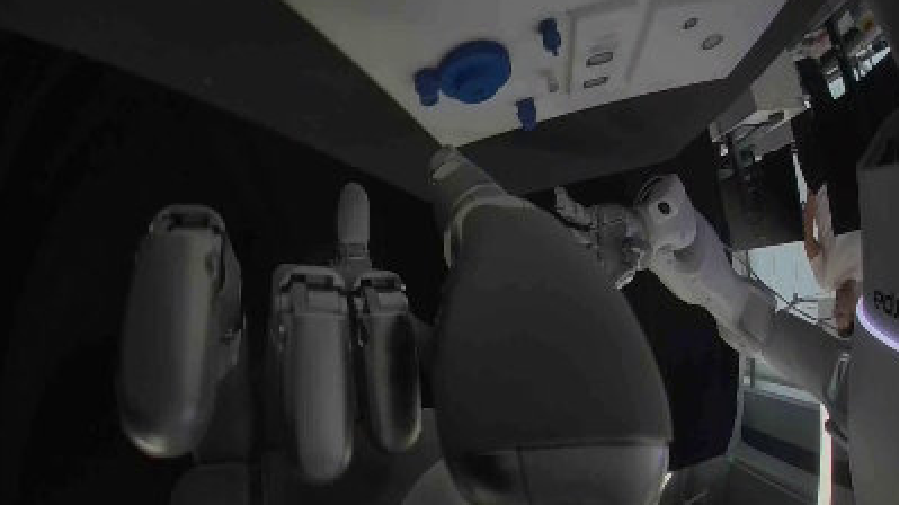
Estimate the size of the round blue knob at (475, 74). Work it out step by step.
Actual size ≈ 4.5 cm
Endpoints: (475, 41), (475, 102)
Apparent size = 102 - 41 = 61 px
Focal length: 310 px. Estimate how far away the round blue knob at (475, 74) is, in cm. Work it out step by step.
Depth = focal length * actual size / apparent size = 310 * 4.5 / 61 = 22.9 cm
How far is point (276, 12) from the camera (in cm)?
15.4
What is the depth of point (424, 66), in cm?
22.4
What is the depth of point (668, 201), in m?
0.32
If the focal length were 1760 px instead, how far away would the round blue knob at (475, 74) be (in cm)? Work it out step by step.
Depth = focal length * actual size / apparent size = 1760 * 4.5 / 61 = 129.8 cm
